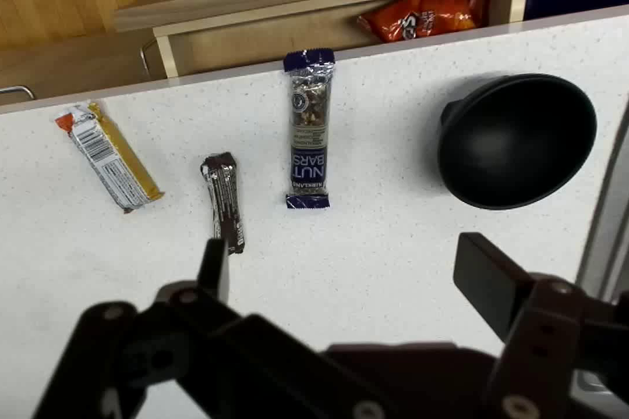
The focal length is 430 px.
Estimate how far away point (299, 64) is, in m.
0.380
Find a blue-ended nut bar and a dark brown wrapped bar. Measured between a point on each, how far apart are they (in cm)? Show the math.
Blue-ended nut bar: at (309, 128), depth ≈ 40.3 cm
Dark brown wrapped bar: at (225, 201), depth ≈ 43.9 cm
Offset across the image ≈ 10.8 cm
Depth offset = 43.9 − 40.3 = 3.6 cm
Distance = √(offset across the image² + depth offset²) = √(10.8² + 3.6²) = 11.4 cm
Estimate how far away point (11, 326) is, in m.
0.608
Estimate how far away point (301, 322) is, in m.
0.568
